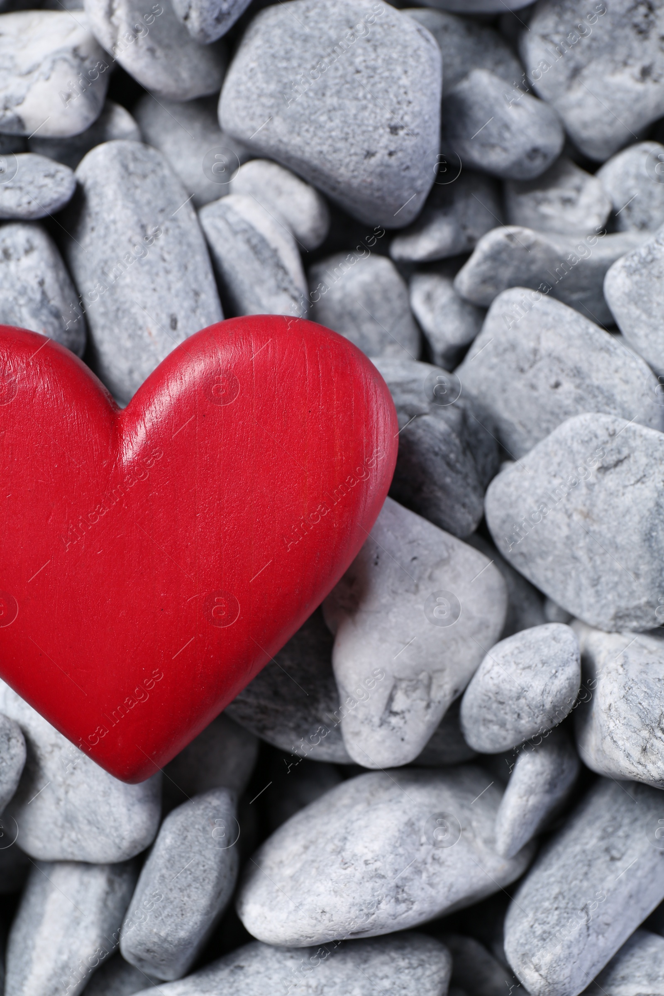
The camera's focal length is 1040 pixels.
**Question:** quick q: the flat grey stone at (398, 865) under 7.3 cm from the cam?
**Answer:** Nope

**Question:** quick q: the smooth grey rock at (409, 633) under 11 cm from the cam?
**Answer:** Nope

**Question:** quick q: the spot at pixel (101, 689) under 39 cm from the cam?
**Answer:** Yep

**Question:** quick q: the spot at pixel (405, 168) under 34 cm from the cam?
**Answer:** Yep

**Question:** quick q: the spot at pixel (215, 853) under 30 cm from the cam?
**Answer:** Yep

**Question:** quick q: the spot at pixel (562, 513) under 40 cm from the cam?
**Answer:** Yep

